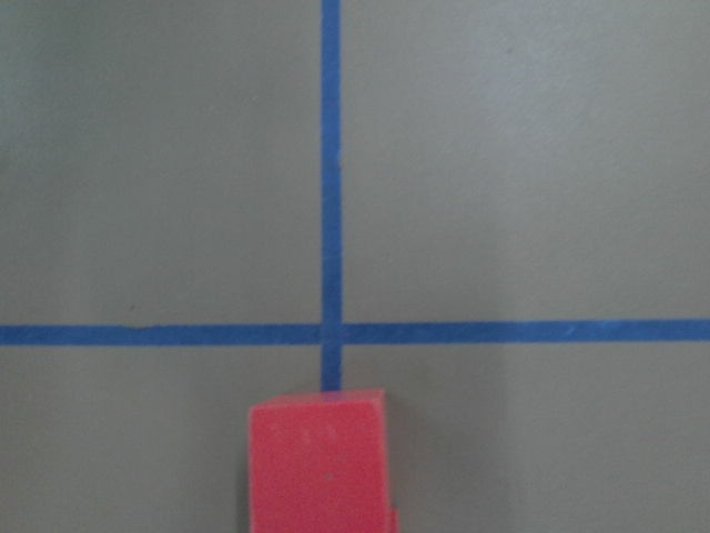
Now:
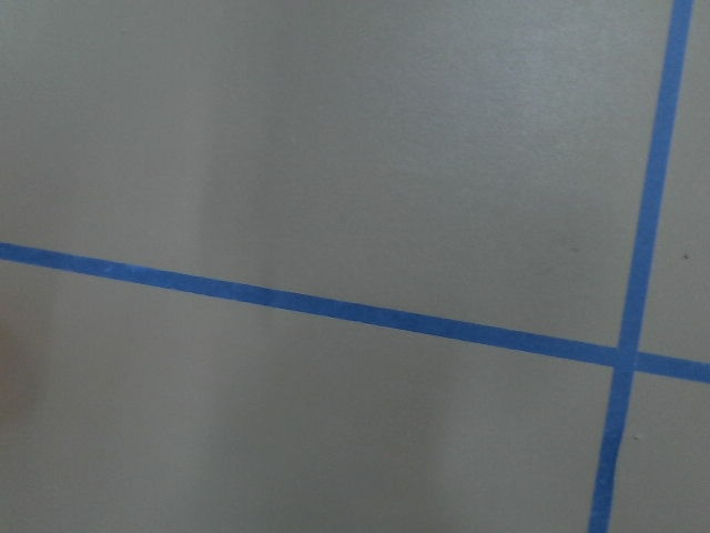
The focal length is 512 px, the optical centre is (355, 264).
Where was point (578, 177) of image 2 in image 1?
out of view
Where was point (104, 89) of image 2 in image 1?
[501, 120]
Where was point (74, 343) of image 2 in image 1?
[544, 433]
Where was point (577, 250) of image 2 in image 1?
out of view
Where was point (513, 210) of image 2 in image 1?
out of view
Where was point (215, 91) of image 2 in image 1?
[641, 100]
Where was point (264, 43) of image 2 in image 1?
[683, 40]
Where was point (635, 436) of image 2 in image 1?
out of view
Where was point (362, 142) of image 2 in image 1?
out of view
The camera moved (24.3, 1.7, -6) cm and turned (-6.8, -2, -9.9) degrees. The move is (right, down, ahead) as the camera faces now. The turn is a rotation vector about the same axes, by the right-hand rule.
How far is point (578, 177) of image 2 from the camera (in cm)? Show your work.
In image 1: out of view, so can't triangulate
Depth: about 27.3 cm
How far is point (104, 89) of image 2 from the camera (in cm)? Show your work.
In image 1: (501, 120)
Lens distortion: small
Without the rotation = (501, 120) rotated by (6.8, 2, 9.9) degrees = (556, 81)
Disparity in x = 556 - 104 = 452 px
Pixels from centre = 556 - 355 = 201 px
Depth = (focal length * move right - pixels from centre * move ahead) / disparity = (512 * 24.3 - 201 * (-6)) / 452 = (12441.6 - (-1206)) / 452 = 13647.6 / 452 = 30.2 cm
